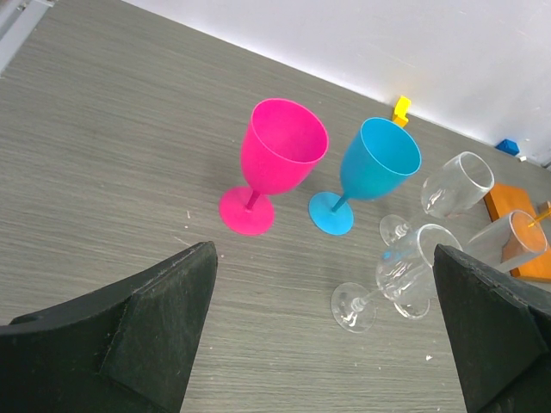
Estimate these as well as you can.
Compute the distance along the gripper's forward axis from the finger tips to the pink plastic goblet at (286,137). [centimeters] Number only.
25.7
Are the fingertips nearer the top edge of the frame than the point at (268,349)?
yes
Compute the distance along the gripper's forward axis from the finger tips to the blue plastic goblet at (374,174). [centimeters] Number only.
21.9
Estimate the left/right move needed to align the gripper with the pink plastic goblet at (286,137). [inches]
1.9 to the left
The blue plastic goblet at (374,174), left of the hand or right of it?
right
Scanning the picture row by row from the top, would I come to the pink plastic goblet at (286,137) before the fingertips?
yes
